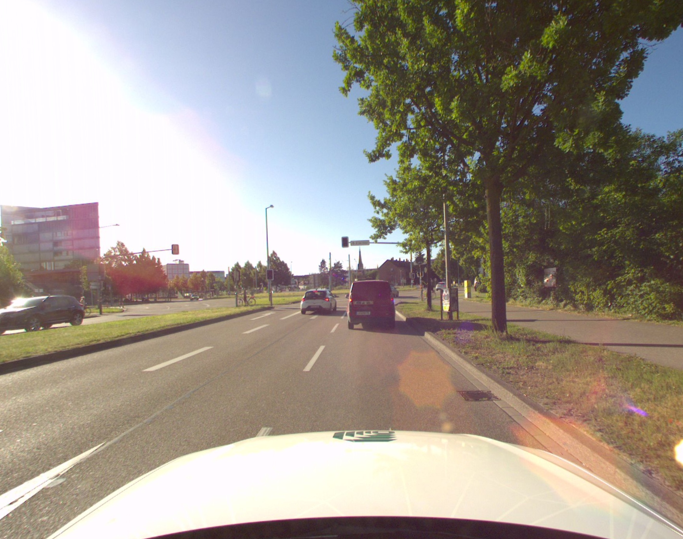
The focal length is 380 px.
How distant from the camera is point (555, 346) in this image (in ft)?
25.4

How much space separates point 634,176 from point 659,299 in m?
3.63

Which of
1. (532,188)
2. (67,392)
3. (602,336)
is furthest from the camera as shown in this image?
(532,188)

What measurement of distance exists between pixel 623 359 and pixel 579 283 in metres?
7.56

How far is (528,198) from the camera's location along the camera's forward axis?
12.7 meters

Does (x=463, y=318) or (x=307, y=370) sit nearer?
(x=307, y=370)

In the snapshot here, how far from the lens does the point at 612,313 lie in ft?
38.4

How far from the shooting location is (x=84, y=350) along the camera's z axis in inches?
386

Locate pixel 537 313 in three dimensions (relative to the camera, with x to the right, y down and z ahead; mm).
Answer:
(7627, 1707, 14263)

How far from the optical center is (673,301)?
9843 millimetres

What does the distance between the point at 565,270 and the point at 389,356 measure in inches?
411

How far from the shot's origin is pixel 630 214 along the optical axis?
36.1 feet

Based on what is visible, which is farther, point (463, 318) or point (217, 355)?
point (463, 318)

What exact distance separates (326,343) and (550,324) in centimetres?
678

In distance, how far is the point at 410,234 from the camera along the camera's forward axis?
20.8m

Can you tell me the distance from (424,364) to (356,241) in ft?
92.8

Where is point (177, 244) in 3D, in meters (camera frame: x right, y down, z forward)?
(-15.63, -2.24, 37.00)

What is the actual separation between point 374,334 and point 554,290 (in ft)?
31.3

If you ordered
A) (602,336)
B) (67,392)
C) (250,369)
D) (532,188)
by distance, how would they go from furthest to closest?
(532,188) → (602,336) → (250,369) → (67,392)

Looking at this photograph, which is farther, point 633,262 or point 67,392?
point 633,262

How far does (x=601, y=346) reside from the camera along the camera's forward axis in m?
7.11

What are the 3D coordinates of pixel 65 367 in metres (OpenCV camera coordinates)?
(-5.63, 2.00, 7.90)

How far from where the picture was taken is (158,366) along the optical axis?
7.70 meters
